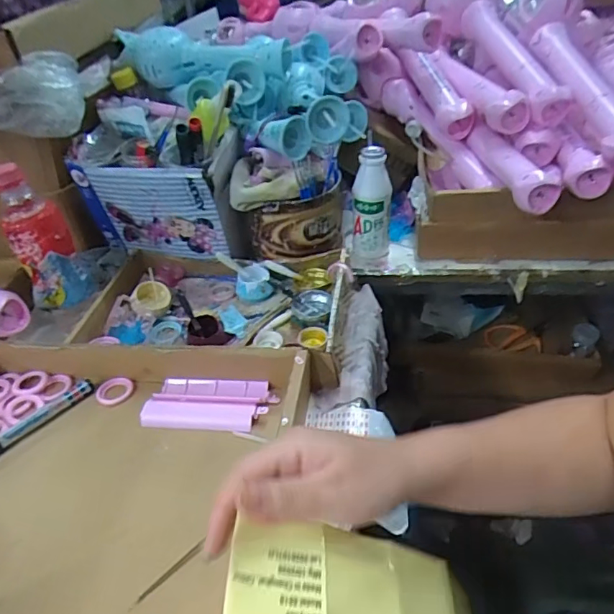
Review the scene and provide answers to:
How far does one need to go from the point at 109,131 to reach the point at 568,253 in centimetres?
60.5

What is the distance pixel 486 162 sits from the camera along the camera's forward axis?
648 mm

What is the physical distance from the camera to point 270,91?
67.8 cm

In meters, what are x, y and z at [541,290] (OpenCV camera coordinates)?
(0.310, -0.022, 0.669)

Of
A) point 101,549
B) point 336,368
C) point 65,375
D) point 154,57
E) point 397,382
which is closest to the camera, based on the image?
point 101,549

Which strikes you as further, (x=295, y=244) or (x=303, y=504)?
(x=295, y=244)

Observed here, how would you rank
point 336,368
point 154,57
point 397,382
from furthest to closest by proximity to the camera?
point 397,382 → point 154,57 → point 336,368

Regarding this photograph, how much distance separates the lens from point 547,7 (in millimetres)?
707

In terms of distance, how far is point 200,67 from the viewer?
2.127ft

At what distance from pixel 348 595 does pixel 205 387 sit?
0.289m

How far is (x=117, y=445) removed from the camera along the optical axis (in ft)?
1.567

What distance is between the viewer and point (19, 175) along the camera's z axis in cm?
51.3

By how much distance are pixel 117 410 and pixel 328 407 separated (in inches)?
8.43

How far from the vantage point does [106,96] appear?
2.033 feet

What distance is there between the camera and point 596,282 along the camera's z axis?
0.647 m

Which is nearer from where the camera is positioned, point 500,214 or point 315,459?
point 315,459

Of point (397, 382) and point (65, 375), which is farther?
point (397, 382)

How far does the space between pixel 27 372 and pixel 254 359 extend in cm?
26.1

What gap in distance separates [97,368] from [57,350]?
0.144 feet

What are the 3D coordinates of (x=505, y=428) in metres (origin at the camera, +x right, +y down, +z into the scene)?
(0.135, 0.083, 0.344)

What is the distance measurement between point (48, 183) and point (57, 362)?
0.724 ft

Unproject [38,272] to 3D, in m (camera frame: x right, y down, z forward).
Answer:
(-0.295, -0.037, 0.554)

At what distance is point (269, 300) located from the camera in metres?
0.638
